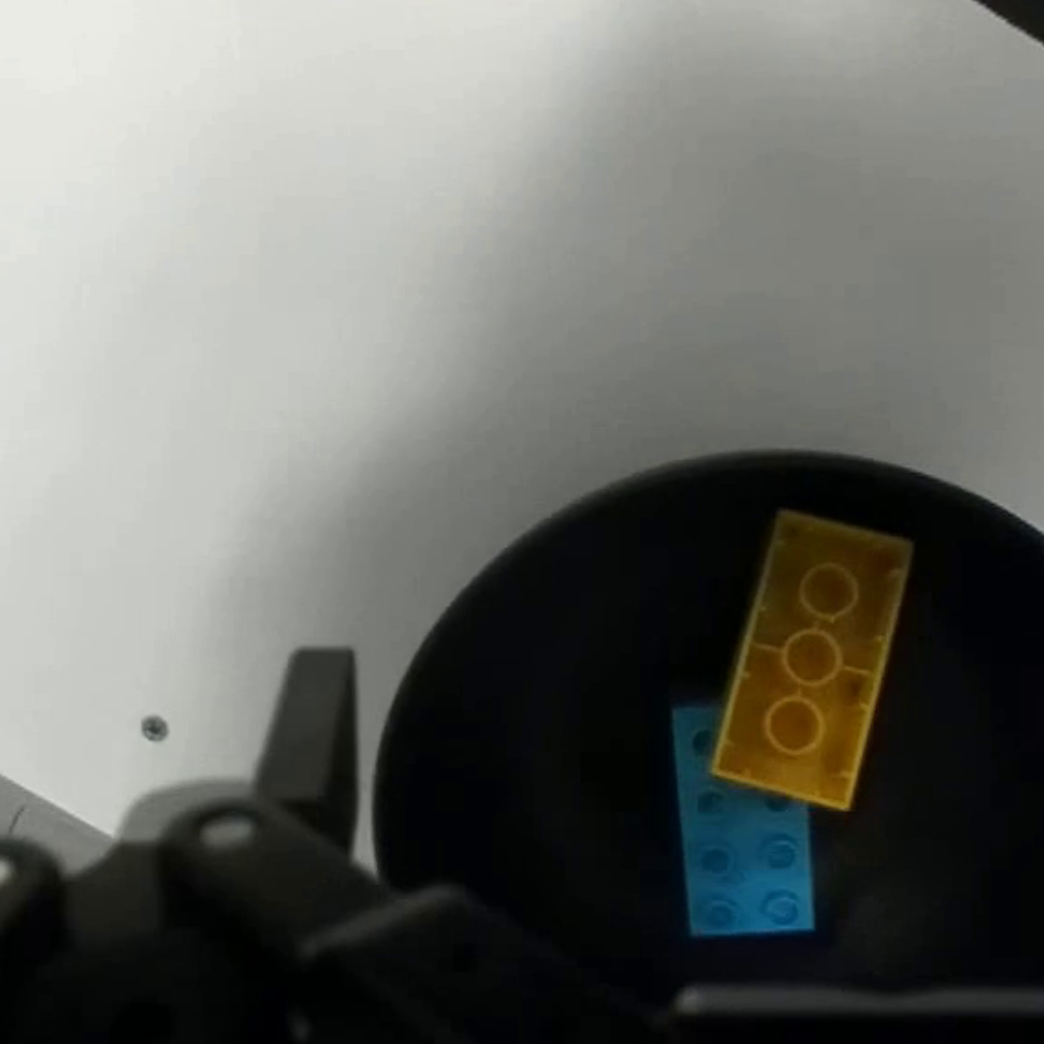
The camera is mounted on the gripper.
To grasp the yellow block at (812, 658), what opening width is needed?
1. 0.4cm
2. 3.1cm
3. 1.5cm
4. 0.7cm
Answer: 2
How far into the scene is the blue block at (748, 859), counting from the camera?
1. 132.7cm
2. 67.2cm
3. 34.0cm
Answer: 3
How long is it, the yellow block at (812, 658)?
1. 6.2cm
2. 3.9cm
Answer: 1
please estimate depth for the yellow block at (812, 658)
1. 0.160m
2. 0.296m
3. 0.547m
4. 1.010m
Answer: 2
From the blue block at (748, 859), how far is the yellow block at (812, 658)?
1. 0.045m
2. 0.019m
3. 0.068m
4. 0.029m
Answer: 3
